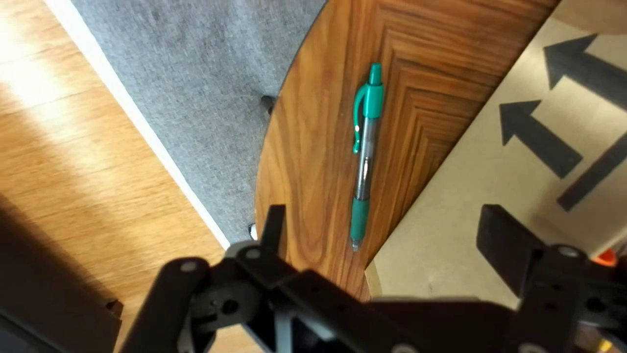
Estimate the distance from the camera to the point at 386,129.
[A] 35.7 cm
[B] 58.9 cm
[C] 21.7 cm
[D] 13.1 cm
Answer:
C
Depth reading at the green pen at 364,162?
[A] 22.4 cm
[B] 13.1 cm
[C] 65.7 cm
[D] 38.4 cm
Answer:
A
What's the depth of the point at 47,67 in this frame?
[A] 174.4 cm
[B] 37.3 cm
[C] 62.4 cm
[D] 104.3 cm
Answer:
D
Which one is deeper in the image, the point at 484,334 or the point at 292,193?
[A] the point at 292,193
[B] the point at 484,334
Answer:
A
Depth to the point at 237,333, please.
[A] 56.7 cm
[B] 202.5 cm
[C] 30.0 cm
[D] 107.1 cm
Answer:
B
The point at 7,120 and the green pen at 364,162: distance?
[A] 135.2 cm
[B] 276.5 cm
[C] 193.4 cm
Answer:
A
